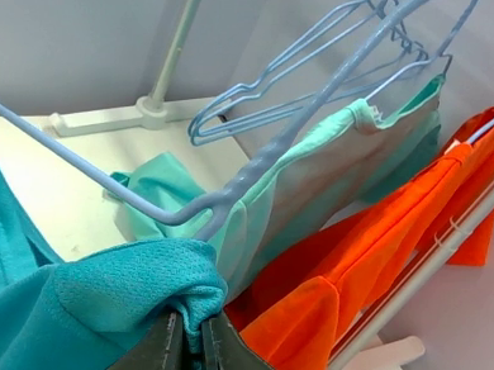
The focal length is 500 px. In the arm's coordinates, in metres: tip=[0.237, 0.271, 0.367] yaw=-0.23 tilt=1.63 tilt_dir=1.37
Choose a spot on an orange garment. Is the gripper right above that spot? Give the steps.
Orange garment: pixel (310, 293)
Where the gripper would land: (192, 316)
Gap right in the image ≈ 0.118 m
Gap up in the image ≈ 0.121 m
Image right, in the arm's axes = (cos(yaw), sin(yaw)) = (cos(-0.23), sin(-0.23)) = (0.974, -0.228)
Image up, in the arm's axes = (-sin(yaw), cos(yaw)) = (0.228, 0.974)
Move = gap right · image right + gap up · image up = 0.118 · (0.974, -0.228) + 0.121 · (0.228, 0.974) = (0.143, 0.091) m
New position = tip + move = (0.237, 0.271) + (0.143, 0.091) = (0.380, 0.362) m
Distance to move = √(0.143² + 0.091²) = 0.169 m
Lined up (within 0.02 m)? 0.169 ≥ 0.02, so no
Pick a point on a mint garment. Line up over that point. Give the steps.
Mint garment: pixel (355, 147)
Where the gripper would land: (192, 316)
Gap right in the image ≈ 0.170 m
Gap up in the image ≈ 0.273 m
Image right, in the arm's axes = (cos(yaw), sin(yaw)) = (cos(-0.23), sin(-0.23)) = (0.974, -0.228)
Image up, in the arm's axes = (-sin(yaw), cos(yaw)) = (0.228, 0.974)
Move = gap right · image right + gap up · image up = 0.170 · (0.974, -0.228) + 0.273 · (0.228, 0.974) = (0.228, 0.227) m
New position = tip + move = (0.237, 0.271) + (0.228, 0.227) = (0.465, 0.498) m
Distance to move = √(0.228² + 0.227²) = 0.322 m
Lined up already (within 0.02 m)? 0.322 ≥ 0.02, so no
